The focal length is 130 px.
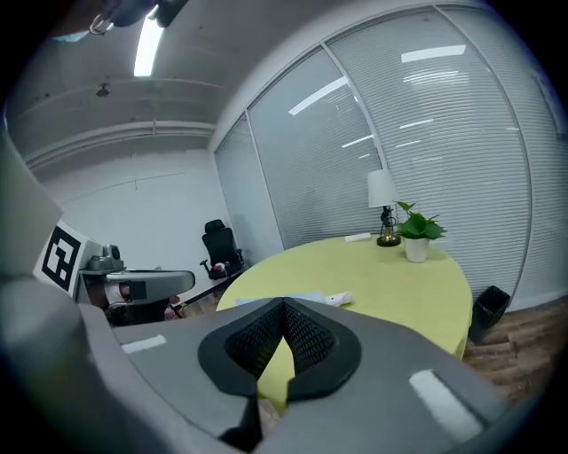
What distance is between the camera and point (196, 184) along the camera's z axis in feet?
6.576

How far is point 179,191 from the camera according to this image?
1843 mm

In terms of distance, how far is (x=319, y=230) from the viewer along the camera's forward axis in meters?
1.152

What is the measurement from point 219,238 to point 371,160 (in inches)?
87.84

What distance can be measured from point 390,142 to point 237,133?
5.736 feet

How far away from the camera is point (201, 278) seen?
1.946 m

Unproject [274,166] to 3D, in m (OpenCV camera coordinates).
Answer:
(-0.099, -0.623, 1.283)

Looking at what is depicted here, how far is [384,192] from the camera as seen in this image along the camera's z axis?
0.530 m

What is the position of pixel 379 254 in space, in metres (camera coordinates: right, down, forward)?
(0.439, 0.122, 0.539)

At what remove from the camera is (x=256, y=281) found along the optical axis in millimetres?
618

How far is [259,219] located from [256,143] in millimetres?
909

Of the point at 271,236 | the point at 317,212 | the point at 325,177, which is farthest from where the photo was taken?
the point at 271,236

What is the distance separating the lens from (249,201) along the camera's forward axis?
5.603 ft

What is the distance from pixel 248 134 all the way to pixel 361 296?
1.841 m

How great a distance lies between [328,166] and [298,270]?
0.793 meters

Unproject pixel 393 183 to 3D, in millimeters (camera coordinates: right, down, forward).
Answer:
(527, -216, 525)

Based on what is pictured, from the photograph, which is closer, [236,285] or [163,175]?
[236,285]

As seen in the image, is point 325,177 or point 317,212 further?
point 317,212

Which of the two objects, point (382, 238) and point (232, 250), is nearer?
point (382, 238)

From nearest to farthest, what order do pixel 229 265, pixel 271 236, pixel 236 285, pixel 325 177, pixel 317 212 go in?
1. pixel 236 285
2. pixel 325 177
3. pixel 317 212
4. pixel 271 236
5. pixel 229 265

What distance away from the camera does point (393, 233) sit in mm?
605

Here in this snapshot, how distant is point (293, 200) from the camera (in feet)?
4.104

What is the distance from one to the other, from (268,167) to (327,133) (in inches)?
26.98
